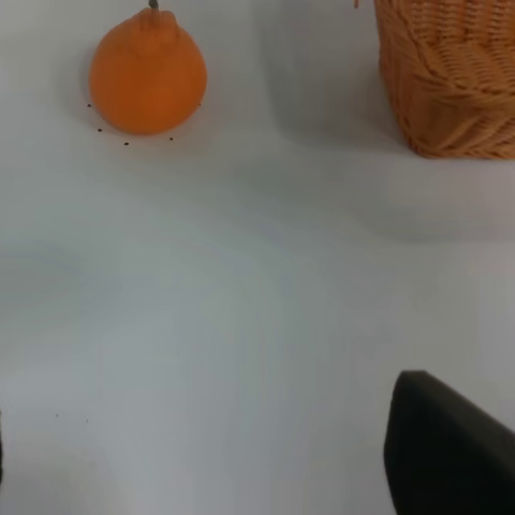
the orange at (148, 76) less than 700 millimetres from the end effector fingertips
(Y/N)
Y
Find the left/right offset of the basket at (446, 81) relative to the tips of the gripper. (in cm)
right by 16.1 centimetres
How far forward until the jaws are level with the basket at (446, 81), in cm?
30.5 centimetres
